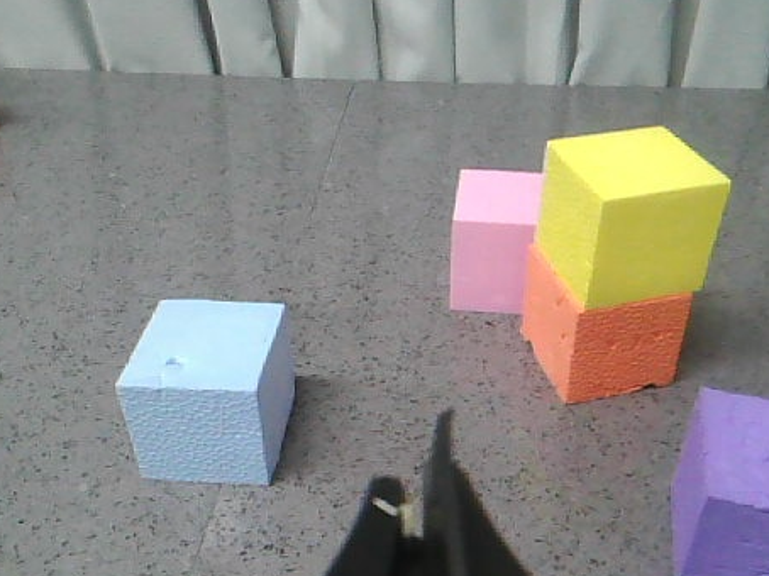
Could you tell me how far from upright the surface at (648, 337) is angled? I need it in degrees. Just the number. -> 1
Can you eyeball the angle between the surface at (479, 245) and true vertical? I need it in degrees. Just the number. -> 3
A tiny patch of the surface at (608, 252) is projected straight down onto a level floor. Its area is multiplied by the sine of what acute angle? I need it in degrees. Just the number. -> 1
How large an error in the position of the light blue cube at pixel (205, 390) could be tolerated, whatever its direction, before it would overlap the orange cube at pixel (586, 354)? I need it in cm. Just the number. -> 13
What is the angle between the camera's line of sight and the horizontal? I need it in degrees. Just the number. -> 36
